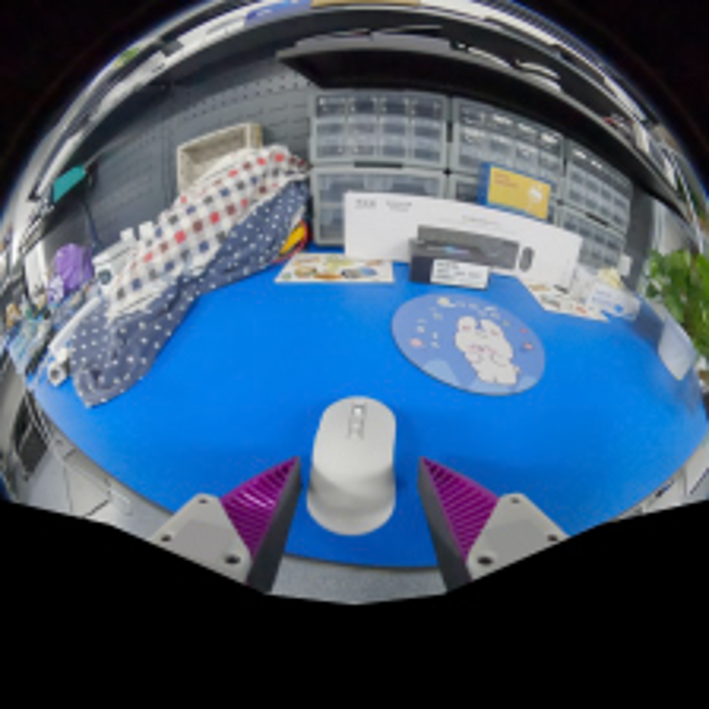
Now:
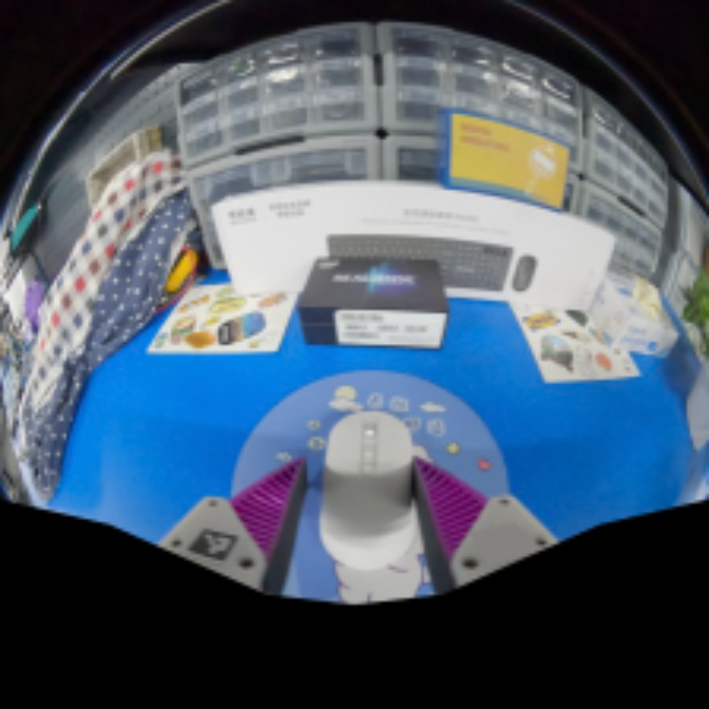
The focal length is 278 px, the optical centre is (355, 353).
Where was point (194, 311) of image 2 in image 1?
[309, 265]
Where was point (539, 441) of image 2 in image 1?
[548, 330]
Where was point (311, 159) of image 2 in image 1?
[405, 180]
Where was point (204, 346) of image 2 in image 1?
[333, 279]
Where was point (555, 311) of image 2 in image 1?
[546, 284]
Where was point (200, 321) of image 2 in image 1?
[320, 268]
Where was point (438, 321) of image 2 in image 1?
[485, 271]
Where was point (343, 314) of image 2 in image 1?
[437, 262]
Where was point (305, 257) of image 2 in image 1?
[402, 237]
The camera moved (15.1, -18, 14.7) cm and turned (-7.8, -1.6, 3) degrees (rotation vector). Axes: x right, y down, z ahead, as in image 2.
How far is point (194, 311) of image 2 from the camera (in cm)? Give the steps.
In image 1: (309, 265)
Lens distortion: too large to triangulate
Depth: about 35.2 cm
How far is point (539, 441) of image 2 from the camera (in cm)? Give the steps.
In image 1: (548, 330)
Lens distortion: too large to triangulate
Depth: about 19.9 cm
